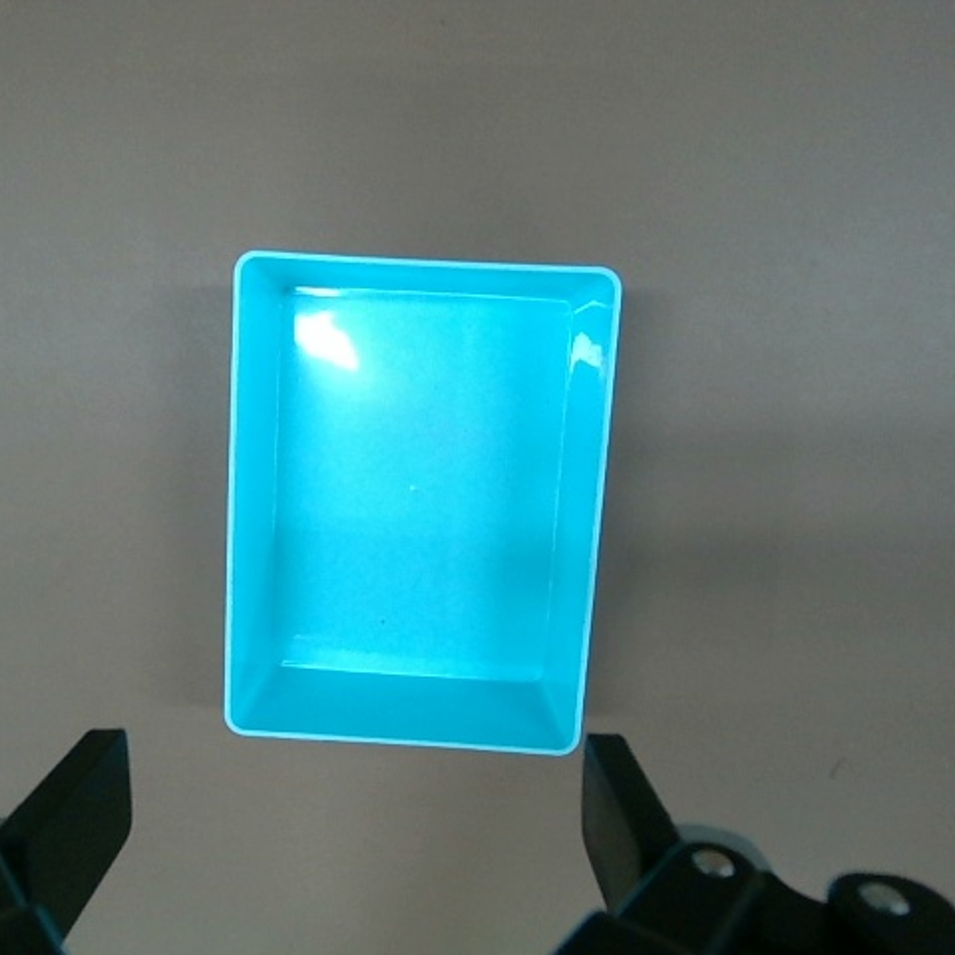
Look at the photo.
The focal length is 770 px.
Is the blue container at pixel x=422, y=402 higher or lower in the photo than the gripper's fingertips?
higher
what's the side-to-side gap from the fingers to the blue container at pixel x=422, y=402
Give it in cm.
2.4 cm right
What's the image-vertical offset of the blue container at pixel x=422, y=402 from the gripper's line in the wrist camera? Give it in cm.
8.8 cm up
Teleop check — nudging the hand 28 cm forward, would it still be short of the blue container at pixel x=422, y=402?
yes
